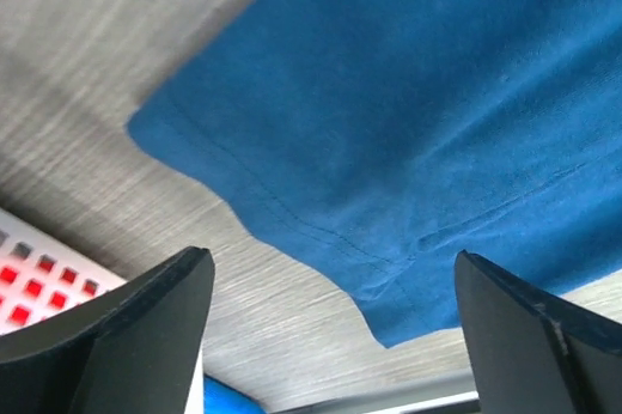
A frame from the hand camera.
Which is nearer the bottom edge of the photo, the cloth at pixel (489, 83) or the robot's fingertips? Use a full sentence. The robot's fingertips are nearer the bottom of the photo than the cloth at pixel (489, 83).
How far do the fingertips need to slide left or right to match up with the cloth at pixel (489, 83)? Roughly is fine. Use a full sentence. The left/right gap between the gripper fingers and the cloth at pixel (489, 83) measures 0.04 m right.
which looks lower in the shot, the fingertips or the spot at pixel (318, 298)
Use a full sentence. The spot at pixel (318, 298) is lower in the shot.
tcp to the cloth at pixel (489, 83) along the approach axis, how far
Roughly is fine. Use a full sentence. The forward offset of the cloth at pixel (489, 83) from the gripper's fingertips along the gripper's pointing direction is 0.03 m.
